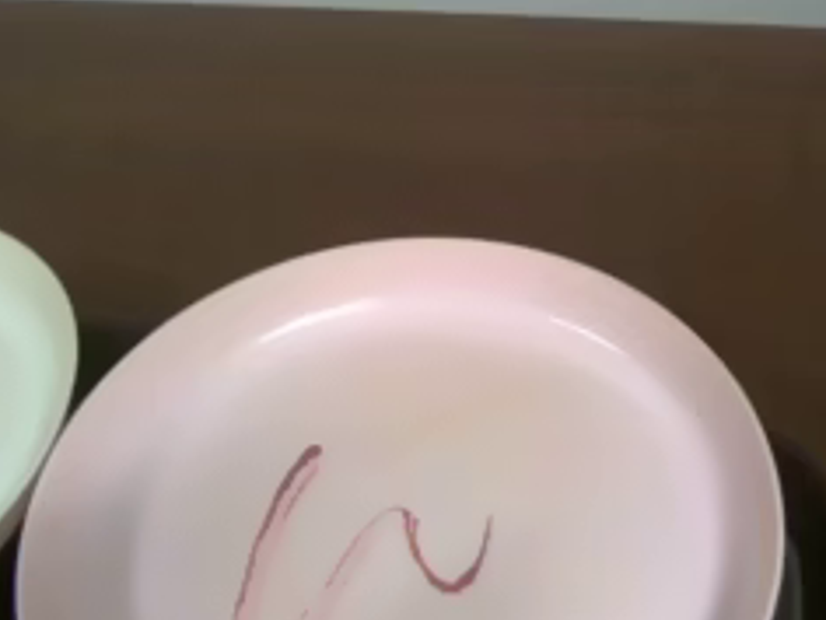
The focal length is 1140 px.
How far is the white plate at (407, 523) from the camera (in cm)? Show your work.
Actual size ≈ 18.2 cm
Edge pixels: (29, 511), (778, 511)
Size in the image = 778 - 29 = 749 px
Depth = focal length · actual size / size in the image = 1140 · 18.2 / 749 = 27.7 cm
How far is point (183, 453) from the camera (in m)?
0.31
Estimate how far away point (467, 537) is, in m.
0.29
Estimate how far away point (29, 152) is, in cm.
48.3
